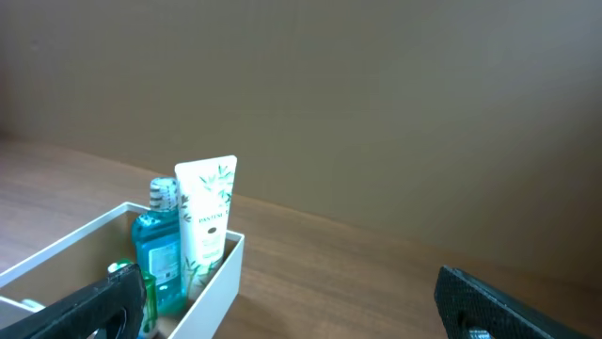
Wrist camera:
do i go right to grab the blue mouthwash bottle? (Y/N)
N

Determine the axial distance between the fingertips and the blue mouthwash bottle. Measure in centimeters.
22.1 centimetres

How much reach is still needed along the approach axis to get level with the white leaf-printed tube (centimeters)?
23.7 centimetres

